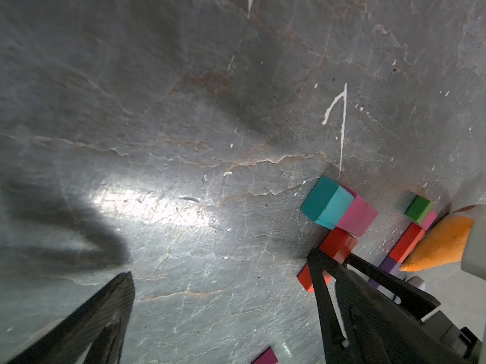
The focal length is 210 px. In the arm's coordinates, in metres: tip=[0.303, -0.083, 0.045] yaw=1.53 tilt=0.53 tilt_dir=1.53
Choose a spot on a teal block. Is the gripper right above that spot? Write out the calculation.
Teal block: pixel (328, 202)
Where the gripper would land: (206, 238)
Offset right in the picture ≈ 0.081 m
Offset up in the picture ≈ 0.004 m
Picture right, in the arm's axes = (cos(yaw), sin(yaw)) = (cos(1.53), sin(1.53)) = (0.041, 0.999)
Picture up, in the arm's axes = (-sin(yaw), cos(yaw)) = (-0.999, 0.041)
Move = offset right × picture right + offset up × picture up = 0.081 × (0.041, 0.999) + 0.004 × (-0.999, 0.041) = (-0.001, 0.081) m
Target = tip + move = (0.303, -0.083) + (-0.001, 0.081) = (0.302, -0.002) m
Length of the move = √((-0.001)² + 0.081²) = 0.081 m
Lined up (within 0.02 m)? 0.081 ≥ 0.02, so no
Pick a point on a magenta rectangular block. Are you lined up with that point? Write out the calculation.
Magenta rectangular block: pixel (427, 222)
Where the gripper would land: (206, 238)
Offset right in the picture ≈ 0.332 m
Offset up in the picture ≈ -0.121 m, ignoring height (the point only appears above the landing spot because of the viewpoint)
Picture right, in the arm's axes = (cos(yaw), sin(yaw)) = (cos(1.53), sin(1.53)) = (0.041, 0.999)
Picture up, in the arm's axes = (-sin(yaw), cos(yaw)) = (-0.999, 0.041)
Move = offset right × picture right + offset up × picture up = 0.332 × (0.041, 0.999) + (-0.121) × (-0.999, 0.041) = (0.134, 0.327) m
Target = tip + move = (0.303, -0.083) + (0.134, 0.327) = (0.437, 0.244) m
Length of the move = √(0.134² + 0.327²) = 0.353 m
Lined up (within 0.02 m)? 0.353 ≥ 0.02, so no
